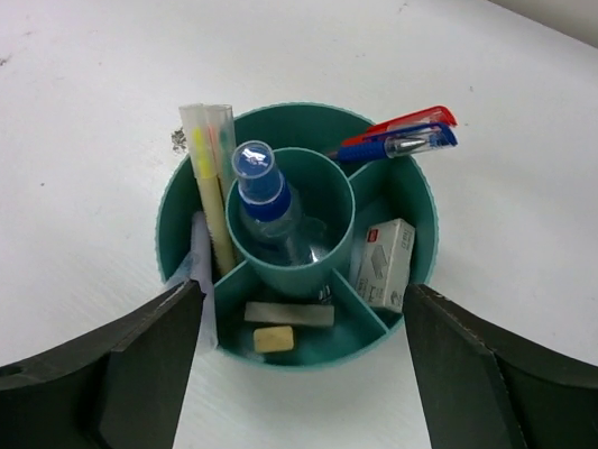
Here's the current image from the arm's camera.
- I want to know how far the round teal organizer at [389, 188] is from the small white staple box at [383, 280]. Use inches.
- Around 2.5 in, point to point.
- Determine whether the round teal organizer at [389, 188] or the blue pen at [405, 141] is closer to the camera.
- The blue pen is in front.
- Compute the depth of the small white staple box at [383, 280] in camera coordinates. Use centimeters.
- Its depth is about 24.8 cm.
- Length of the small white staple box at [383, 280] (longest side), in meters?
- Somewhere around 0.052 m.
